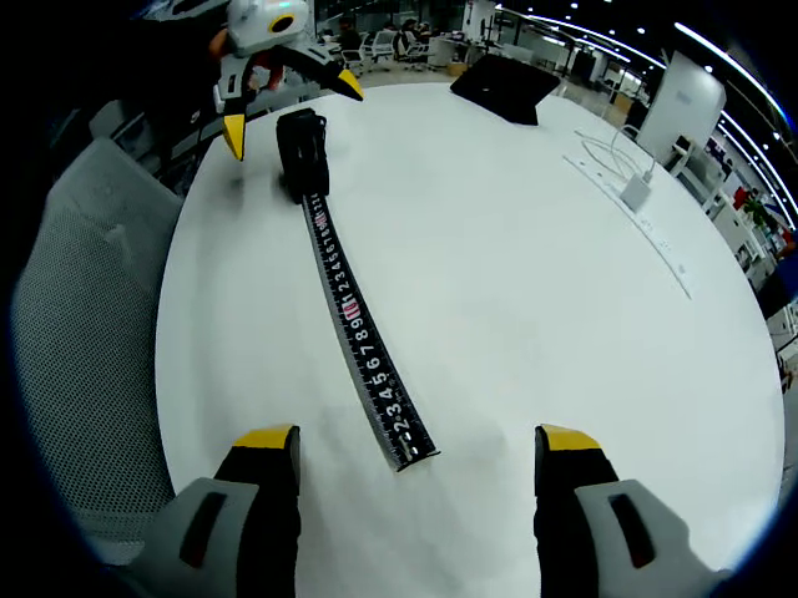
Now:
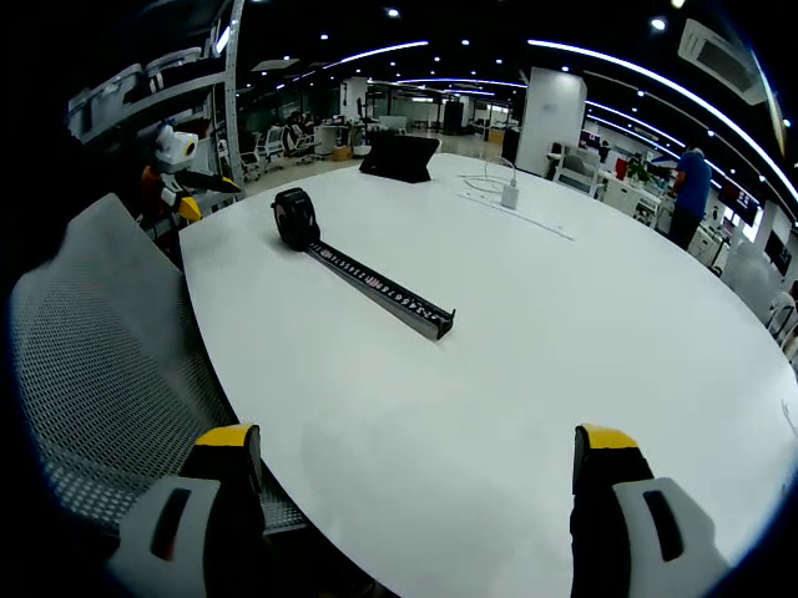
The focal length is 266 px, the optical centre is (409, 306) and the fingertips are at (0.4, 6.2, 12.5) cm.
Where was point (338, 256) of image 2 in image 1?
[334, 226]
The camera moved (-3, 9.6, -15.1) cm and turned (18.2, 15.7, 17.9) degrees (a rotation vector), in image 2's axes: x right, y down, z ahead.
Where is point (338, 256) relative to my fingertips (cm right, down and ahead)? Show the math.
In image 1: (334, 226)
Lens distortion: small
Without the rotation = (334, 226) rotated by (-18.2, -15.7, -17.9) degrees = (240, 349)
Disparity in x = 240 - 338 = -98 px
Pixels from centre = 240 - 409 = -169 px
Depth = (focal length * move right - pixels from centre * move ahead) / disparity = (266 * (-3) - (-169) * (-15.1)) / (-98) = (-798 - 2551.9) / (-98) = -3349.9 / (-98) = 34.2 cm
Right of the camera: about -9.5 cm
Down from the camera: about -6.8 cm
From the fingertips = (right, down, depth) - fingertips = (-9.5, -6.8, 34.2) - (0.4, 6.2, 12.5) = (-9.9, -13.0, 21.7) cm
Between the fingers? no
